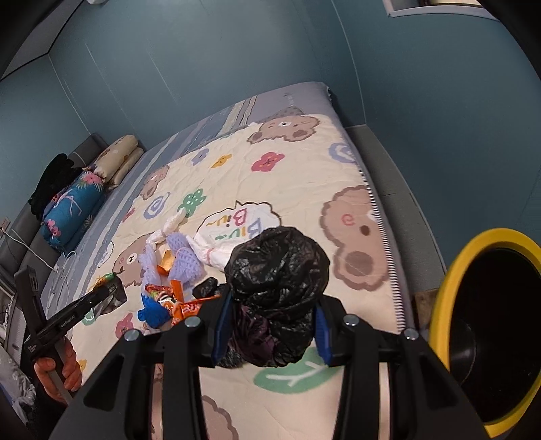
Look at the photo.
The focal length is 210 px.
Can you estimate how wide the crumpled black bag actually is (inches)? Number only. 1.6
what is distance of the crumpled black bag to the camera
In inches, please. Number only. 3.5
